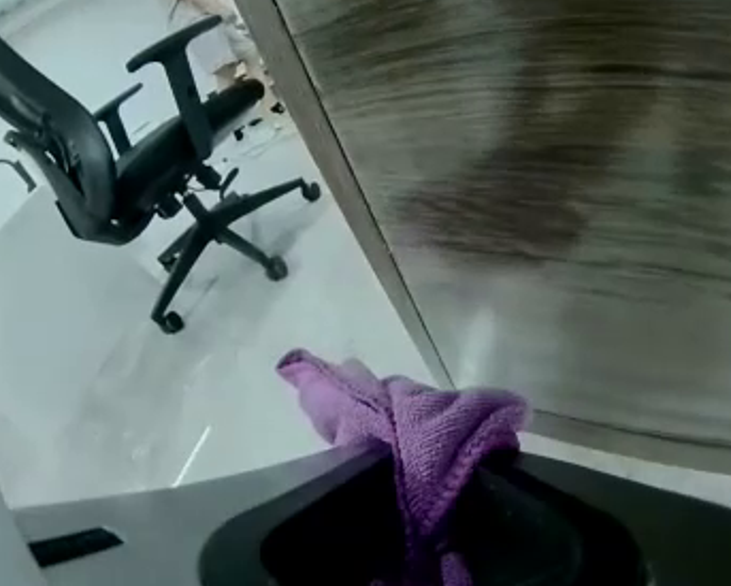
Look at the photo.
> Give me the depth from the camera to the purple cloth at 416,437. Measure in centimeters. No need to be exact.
10 cm.
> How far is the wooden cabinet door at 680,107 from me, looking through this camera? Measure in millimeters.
50 mm.
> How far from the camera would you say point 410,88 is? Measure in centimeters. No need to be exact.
9 cm.
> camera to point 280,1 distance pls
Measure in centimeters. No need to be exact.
9 cm.
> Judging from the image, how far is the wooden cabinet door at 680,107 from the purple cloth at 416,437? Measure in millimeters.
121 mm.
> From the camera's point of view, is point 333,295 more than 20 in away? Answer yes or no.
Yes.
